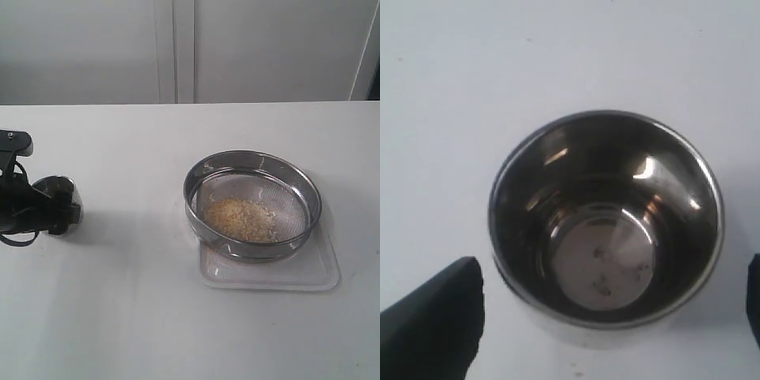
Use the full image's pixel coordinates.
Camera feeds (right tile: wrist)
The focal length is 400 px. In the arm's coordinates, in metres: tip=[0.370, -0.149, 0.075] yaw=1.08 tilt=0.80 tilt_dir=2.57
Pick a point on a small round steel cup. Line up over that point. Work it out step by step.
Small round steel cup: pixel (607, 163)
Spot straight below the gripper: (603, 305)
Error right in the picture ≈ -0.001 m
Error up in the picture ≈ 0.049 m
Picture right, in the arm's axes = (cos(yaw), sin(yaw)) = (cos(1.08), sin(1.08)) = (0.471, 0.882)
Picture up, in the arm's axes = (-sin(yaw), cos(yaw)) = (-0.882, 0.471)
Move = error right · picture right + error up · picture up = -0.001 · (0.471, 0.882) + 0.049 · (-0.882, 0.471) = (-0.044, 0.022) m
Goal = tip + move = (0.370, -0.149) + (-0.044, 0.022) = (0.326, -0.127) m
Length of the move = √((-0.044)² + 0.022²) = 0.049 m
Lined up to begin with (within 0.02 m)? 0.049 ≥ 0.02, so no
